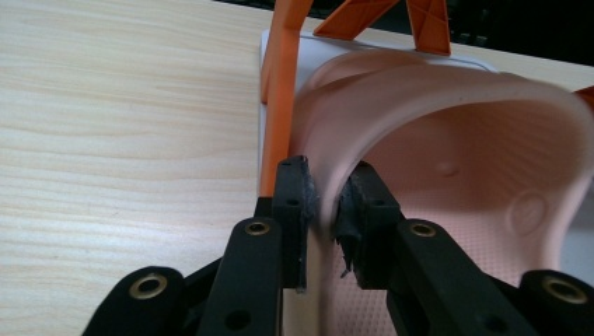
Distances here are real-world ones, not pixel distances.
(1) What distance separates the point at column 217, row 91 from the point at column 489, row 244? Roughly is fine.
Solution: 0.20 metres
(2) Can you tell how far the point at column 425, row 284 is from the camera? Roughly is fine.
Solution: 0.06 metres
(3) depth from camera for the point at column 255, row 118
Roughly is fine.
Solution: 0.21 metres
